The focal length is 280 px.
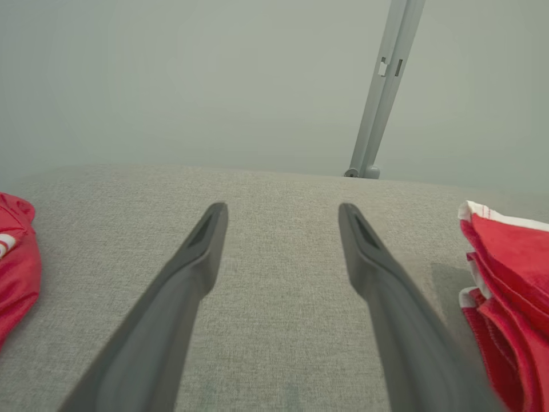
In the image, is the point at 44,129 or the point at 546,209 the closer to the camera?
the point at 546,209

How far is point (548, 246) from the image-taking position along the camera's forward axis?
19.3cm

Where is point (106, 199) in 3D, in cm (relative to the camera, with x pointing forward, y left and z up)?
(30.5, 18.4, 0.7)

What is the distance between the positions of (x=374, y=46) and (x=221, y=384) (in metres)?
0.623

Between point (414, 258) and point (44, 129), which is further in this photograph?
point (44, 129)

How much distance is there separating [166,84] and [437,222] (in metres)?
0.568

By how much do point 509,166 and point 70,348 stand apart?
0.950m

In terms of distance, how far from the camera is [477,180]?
0.746 m

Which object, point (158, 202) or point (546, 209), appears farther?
point (546, 209)

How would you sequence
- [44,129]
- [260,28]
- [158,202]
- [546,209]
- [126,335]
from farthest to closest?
[44,129]
[260,28]
[546,209]
[158,202]
[126,335]

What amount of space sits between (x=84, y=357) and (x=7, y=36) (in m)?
0.697

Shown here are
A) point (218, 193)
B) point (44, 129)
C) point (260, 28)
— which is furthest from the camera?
point (44, 129)

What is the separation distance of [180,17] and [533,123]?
836 millimetres

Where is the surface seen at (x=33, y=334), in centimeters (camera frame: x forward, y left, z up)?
(17.9, 15.7, -8.4)

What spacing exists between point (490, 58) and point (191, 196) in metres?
0.685

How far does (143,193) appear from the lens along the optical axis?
1.044 feet

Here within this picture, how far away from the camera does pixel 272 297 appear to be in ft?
0.703

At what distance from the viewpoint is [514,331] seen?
0.515ft

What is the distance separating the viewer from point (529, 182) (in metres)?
0.751

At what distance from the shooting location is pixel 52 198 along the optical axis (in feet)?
1.000

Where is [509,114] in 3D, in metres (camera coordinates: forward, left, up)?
(0.642, -0.559, 0.218)

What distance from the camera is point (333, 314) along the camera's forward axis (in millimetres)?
207

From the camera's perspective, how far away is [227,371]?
0.172 meters
